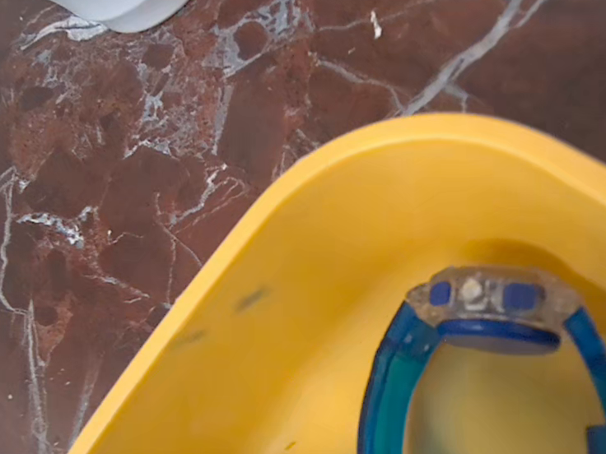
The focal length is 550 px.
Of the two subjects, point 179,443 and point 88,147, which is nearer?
point 179,443

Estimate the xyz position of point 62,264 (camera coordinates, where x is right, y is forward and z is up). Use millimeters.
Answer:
(-114, 261, -17)

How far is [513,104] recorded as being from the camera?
183 millimetres

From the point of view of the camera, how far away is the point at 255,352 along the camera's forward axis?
0.15m

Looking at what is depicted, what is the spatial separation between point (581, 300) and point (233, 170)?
0.469 feet

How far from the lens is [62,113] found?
0.977 feet

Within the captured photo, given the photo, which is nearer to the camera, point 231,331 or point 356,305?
point 231,331

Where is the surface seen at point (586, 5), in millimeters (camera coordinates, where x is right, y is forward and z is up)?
(90, 183, 65)

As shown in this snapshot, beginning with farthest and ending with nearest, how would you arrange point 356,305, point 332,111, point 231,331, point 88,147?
point 88,147 > point 332,111 > point 356,305 > point 231,331

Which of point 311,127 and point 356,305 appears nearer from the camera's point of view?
point 356,305

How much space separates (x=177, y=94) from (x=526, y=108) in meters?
0.15

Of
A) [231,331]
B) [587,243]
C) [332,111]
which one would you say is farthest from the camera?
[332,111]

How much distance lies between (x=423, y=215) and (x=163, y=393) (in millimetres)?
79

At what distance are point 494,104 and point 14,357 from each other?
0.23 metres

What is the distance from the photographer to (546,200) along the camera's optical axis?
0.11 meters

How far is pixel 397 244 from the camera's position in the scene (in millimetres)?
154

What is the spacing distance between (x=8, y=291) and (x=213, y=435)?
167mm

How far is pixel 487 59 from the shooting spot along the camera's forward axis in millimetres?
192

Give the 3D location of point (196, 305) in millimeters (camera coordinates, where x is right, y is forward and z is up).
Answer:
(-26, 134, -18)

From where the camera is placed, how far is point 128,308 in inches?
9.18

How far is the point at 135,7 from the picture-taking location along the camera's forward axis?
0.27 metres

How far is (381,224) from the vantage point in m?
0.15

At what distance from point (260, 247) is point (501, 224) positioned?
2.28 inches
